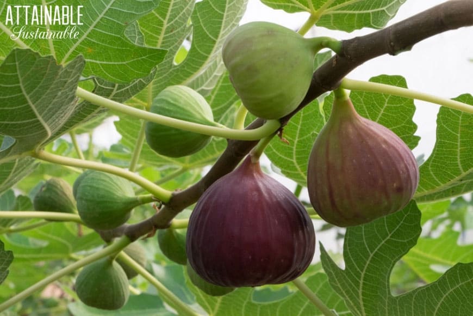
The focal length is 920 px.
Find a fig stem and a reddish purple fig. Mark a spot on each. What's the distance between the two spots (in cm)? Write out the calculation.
Fig stem: at (181, 123), depth ≈ 40.0 cm
Reddish purple fig: at (249, 231), depth ≈ 38.1 cm
Gap across the image ≈ 5.4 cm
Depth gap = 40.0 - 38.1 = 1.9 cm
Distance = √(gap across the image² + depth gap²) = √(5.4² + 1.9²) = 5.7 cm
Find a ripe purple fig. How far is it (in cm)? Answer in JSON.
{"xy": [358, 169], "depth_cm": 37.3}
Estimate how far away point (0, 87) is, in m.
0.37
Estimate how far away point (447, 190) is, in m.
0.49
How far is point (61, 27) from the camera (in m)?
0.41
